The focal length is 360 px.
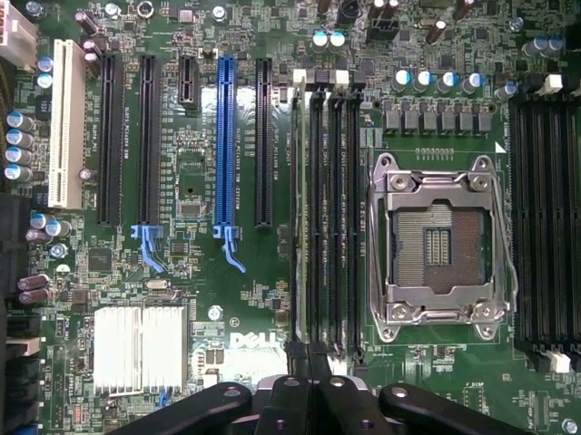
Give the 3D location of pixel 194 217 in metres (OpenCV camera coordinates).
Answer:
(-0.051, -0.002, 0.192)

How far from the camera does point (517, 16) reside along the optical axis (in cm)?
20.6

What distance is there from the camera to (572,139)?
0.20 metres

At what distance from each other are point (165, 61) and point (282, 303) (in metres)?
0.15

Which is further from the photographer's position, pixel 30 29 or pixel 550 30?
pixel 550 30

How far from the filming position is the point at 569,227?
19.9cm

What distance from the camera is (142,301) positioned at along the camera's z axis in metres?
0.19

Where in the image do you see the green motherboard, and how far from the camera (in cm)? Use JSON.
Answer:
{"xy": [246, 307], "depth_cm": 19.1}

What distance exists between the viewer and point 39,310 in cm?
18.6

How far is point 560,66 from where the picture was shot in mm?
207

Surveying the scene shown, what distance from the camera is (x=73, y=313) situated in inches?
7.35

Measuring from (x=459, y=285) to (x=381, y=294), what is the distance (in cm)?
4.4

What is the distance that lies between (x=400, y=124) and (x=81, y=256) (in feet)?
0.62

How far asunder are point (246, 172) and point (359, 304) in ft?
0.31

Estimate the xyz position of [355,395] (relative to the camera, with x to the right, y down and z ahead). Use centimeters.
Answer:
(1.7, 4.5, 9.1)

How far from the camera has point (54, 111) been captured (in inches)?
7.00
